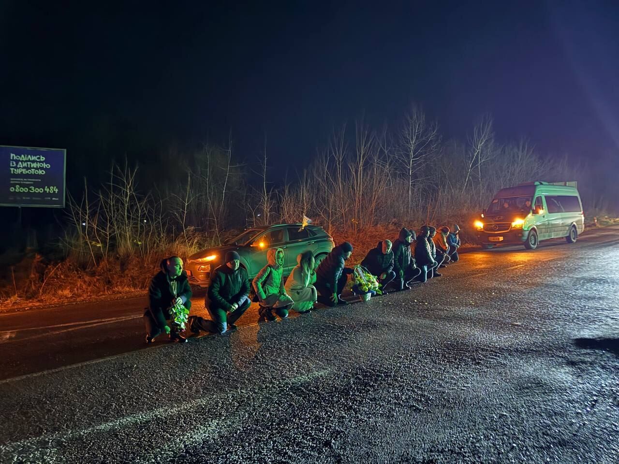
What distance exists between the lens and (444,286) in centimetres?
962

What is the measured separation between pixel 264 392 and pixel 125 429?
1302 millimetres

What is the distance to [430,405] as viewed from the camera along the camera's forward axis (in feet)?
12.6

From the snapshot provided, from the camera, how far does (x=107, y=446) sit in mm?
3262

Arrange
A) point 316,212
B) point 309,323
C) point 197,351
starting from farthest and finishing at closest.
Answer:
point 316,212 → point 309,323 → point 197,351

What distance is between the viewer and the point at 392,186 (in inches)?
920

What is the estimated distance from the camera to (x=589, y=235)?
21656mm

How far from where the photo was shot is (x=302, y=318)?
7172mm

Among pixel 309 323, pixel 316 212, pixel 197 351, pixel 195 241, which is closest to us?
pixel 197 351

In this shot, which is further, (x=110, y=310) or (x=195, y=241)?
(x=195, y=241)

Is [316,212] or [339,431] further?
[316,212]

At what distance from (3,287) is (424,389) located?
10.3m

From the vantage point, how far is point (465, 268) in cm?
1218

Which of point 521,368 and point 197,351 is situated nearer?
point 521,368

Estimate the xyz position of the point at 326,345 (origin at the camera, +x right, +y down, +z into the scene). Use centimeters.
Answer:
(23, 154, 565)

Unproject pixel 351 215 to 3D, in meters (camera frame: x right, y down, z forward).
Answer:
(2.03, -0.80, 20.03)

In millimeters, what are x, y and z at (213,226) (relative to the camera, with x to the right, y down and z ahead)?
(-4515, -240, 19766)

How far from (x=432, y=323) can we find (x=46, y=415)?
5197 millimetres

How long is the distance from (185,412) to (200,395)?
0.34 meters

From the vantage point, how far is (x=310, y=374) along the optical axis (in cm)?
464

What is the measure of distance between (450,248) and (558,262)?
322cm

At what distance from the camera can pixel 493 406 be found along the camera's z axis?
377cm

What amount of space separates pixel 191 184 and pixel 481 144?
1982 cm
